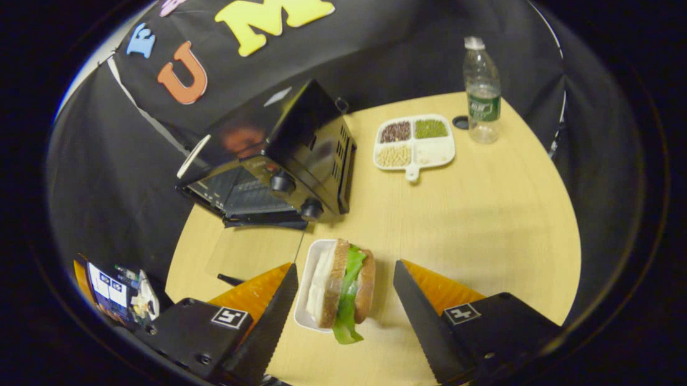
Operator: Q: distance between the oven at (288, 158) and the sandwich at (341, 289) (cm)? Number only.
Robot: 18.1
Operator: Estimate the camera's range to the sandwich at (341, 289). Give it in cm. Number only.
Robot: 15.6
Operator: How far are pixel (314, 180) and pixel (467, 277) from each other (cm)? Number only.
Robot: 26.6
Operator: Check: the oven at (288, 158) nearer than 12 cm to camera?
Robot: no
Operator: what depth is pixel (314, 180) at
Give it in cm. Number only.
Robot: 28.4
